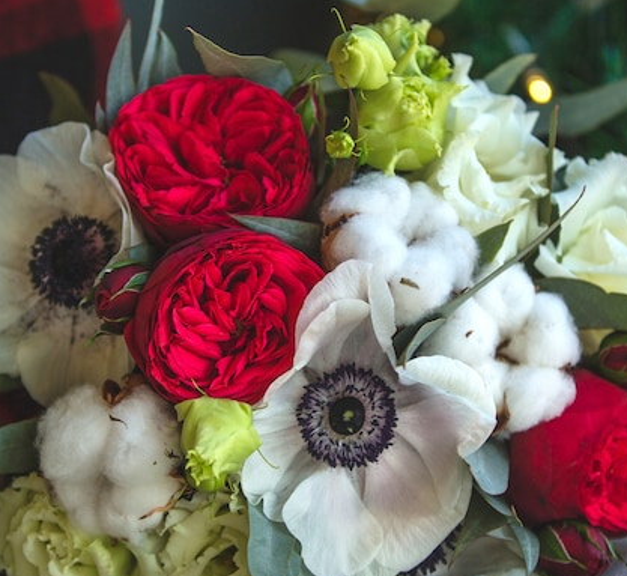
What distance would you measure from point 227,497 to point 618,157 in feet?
0.93

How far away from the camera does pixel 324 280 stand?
48 cm

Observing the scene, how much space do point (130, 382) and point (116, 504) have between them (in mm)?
59

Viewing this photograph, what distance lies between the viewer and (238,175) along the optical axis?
0.52 meters

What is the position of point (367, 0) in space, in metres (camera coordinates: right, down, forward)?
(0.03, -0.18, 0.63)

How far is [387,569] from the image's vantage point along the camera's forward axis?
49cm

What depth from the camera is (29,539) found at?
53cm

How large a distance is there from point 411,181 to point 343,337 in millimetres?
99

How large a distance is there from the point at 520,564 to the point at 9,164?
35 cm

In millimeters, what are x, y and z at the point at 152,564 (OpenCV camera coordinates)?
(-80, 138, 518)

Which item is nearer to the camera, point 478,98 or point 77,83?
point 478,98

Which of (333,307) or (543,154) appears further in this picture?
(543,154)

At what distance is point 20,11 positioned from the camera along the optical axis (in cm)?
75

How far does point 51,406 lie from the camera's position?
534mm

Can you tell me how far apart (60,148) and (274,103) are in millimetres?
126

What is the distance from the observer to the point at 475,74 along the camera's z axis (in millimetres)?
705

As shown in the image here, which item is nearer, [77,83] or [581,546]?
[581,546]

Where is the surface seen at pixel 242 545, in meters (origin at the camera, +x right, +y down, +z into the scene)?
(-0.03, 0.13, 0.51)

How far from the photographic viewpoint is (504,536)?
0.51 meters

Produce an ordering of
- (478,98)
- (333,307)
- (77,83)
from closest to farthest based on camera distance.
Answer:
(333,307)
(478,98)
(77,83)

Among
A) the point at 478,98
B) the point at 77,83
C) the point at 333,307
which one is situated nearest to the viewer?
the point at 333,307

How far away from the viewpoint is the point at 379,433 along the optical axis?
503mm

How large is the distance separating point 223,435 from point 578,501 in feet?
0.58
